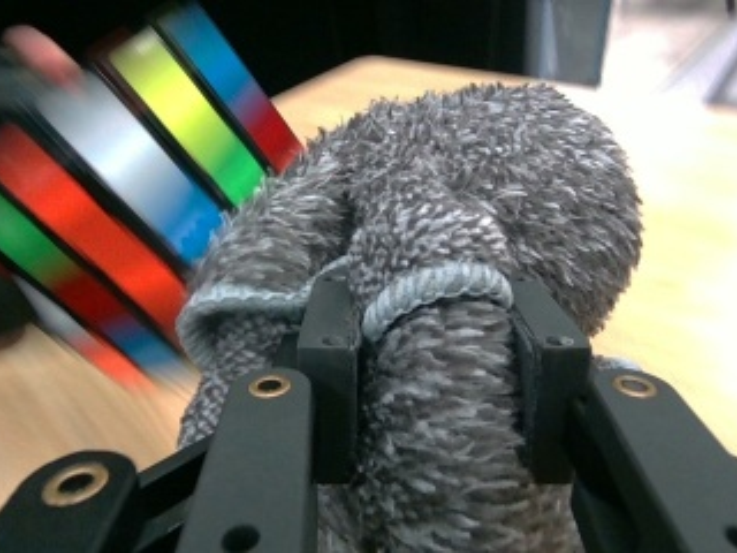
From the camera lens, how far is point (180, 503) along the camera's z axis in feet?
0.22

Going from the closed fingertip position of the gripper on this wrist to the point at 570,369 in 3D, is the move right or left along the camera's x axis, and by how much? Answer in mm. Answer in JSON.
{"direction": "right", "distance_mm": 18}

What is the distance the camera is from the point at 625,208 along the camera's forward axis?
11.2 centimetres

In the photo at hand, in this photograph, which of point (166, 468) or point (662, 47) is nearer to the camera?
point (166, 468)

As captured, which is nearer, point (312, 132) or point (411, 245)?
point (411, 245)

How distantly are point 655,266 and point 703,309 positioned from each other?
0.04 meters

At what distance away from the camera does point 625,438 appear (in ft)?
0.20

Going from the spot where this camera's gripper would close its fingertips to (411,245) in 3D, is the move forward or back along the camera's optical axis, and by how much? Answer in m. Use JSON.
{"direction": "back", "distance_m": 0.024}

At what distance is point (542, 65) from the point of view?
1678 mm

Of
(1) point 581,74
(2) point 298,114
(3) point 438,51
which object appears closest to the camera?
(2) point 298,114

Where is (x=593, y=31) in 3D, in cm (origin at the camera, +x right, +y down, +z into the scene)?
(80.4, -87.8, 176.1)

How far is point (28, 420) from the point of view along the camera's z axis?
0.896ft

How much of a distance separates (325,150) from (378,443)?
7.7 cm

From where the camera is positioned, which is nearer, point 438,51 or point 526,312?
point 526,312

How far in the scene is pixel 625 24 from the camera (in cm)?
266.4

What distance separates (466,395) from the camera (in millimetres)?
77

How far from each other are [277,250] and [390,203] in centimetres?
2.8

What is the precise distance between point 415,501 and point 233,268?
0.201 ft

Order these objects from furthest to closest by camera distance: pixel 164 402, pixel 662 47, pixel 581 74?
pixel 662 47 > pixel 581 74 > pixel 164 402

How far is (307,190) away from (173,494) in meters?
0.07

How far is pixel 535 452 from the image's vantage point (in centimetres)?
7.6

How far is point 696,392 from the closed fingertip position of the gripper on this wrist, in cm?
18.4

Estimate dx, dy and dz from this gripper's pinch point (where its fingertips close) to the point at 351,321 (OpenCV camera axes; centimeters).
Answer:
(-1.4, -0.1, -2.9)

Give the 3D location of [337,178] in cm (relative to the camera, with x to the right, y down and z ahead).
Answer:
(-0.7, -2.2, 11.5)

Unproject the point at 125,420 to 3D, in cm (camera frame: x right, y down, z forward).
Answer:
(-12.7, 7.5, 26.2)

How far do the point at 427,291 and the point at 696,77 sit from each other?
2453 mm

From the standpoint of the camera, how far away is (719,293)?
0.27 m
